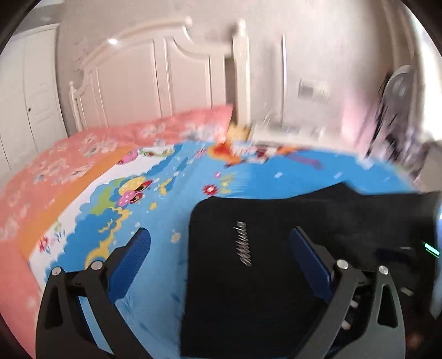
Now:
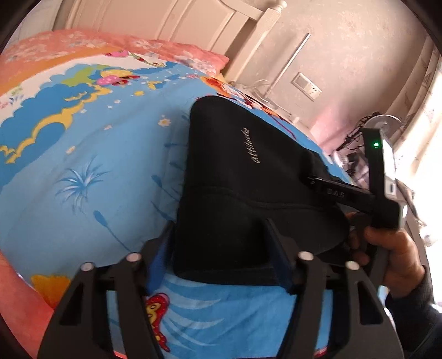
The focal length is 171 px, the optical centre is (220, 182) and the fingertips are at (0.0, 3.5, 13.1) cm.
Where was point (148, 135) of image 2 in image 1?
[165, 256]
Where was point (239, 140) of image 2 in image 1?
[229, 243]
